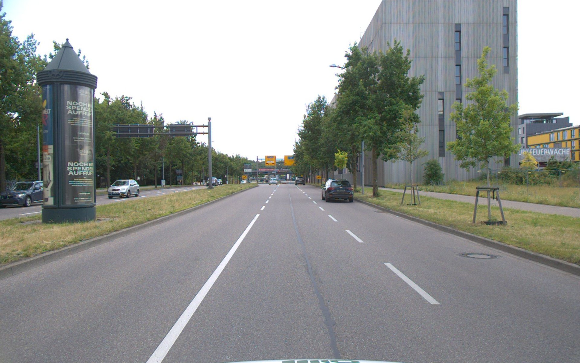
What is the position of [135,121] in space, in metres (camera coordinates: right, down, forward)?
(-18.38, -6.31, 56.29)

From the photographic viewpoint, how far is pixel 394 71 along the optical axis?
109 feet

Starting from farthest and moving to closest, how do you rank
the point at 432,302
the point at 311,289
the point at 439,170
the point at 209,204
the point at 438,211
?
1. the point at 439,170
2. the point at 209,204
3. the point at 438,211
4. the point at 311,289
5. the point at 432,302

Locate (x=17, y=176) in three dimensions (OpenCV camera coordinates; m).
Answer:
(-30.83, -0.20, 54.18)

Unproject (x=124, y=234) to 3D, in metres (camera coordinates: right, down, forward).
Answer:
(-4.32, 1.36, 12.42)

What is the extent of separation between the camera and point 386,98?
33333mm

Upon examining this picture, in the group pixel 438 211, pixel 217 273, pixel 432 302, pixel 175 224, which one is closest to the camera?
pixel 432 302

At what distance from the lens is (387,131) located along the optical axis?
32.5 metres

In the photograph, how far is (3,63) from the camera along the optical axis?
85.6ft

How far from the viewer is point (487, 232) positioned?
12.7m

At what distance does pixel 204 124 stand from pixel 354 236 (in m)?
39.3

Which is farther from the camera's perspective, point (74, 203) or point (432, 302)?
point (74, 203)

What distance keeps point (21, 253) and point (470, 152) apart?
472 inches

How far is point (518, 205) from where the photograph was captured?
74.6 feet

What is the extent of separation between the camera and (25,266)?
765cm

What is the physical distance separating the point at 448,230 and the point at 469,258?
17.7 feet

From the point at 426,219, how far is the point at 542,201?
10742mm

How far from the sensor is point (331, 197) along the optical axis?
30619 mm

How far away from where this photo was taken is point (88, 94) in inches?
593

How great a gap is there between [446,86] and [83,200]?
2263 inches

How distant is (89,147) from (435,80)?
2221 inches

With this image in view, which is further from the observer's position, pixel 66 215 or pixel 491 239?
pixel 66 215

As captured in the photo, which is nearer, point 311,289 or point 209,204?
point 311,289
